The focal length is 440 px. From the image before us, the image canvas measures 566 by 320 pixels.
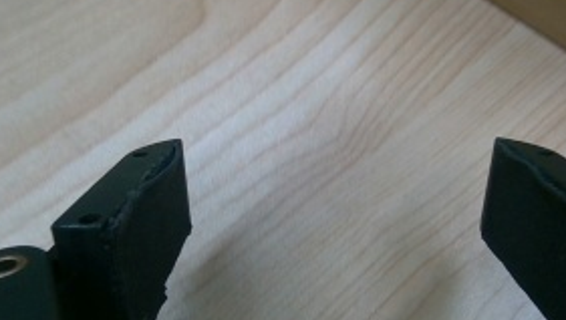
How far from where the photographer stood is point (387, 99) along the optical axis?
0.439ft

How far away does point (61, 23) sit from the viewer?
0.151 meters

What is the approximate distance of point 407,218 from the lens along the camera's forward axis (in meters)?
0.115

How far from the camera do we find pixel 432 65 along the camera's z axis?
0.140 metres

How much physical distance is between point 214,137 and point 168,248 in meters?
0.047

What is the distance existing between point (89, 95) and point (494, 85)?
0.125 metres

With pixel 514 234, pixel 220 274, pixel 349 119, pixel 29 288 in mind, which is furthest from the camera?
pixel 349 119

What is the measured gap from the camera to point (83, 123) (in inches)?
5.18

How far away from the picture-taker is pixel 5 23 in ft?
0.497

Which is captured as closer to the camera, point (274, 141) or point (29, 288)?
point (29, 288)

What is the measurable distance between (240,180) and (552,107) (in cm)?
9.8

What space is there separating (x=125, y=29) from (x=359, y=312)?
116 millimetres

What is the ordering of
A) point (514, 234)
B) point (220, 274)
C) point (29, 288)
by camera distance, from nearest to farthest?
1. point (29, 288)
2. point (514, 234)
3. point (220, 274)

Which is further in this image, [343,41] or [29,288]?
[343,41]

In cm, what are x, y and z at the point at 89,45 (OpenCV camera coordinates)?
(-6.2, -3.7, 14.6)

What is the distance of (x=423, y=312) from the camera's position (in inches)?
4.08

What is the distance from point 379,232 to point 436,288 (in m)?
0.020

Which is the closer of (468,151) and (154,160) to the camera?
(154,160)

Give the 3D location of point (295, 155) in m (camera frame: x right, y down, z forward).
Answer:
(0.004, -0.001, 0.125)

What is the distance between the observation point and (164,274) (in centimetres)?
8.6

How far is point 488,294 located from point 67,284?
0.307 feet

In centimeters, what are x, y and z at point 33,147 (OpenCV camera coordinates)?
(-7.1, -0.3, 12.8)

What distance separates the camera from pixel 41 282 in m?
0.064
